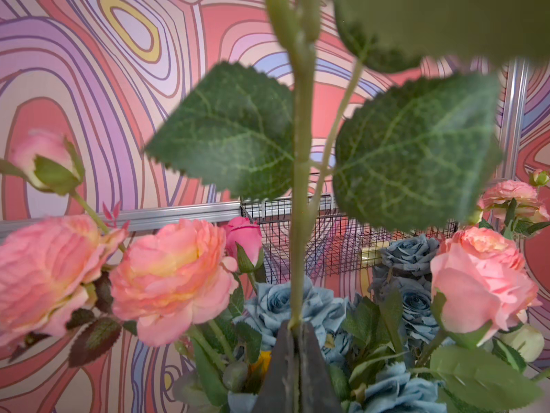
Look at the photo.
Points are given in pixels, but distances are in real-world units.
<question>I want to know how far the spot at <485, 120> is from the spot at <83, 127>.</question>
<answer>50.1 cm.</answer>
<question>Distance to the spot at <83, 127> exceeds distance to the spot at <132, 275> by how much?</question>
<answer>26.6 cm.</answer>
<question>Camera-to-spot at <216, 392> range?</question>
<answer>16.2 cm.</answer>
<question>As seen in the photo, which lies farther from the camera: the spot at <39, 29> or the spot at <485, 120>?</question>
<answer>The spot at <39, 29>.</answer>
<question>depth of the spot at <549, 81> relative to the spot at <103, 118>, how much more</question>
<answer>12.7 cm.</answer>
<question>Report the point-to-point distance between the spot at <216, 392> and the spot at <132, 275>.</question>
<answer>9.7 cm.</answer>
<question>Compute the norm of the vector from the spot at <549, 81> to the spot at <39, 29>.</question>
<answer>105.8 cm.</answer>
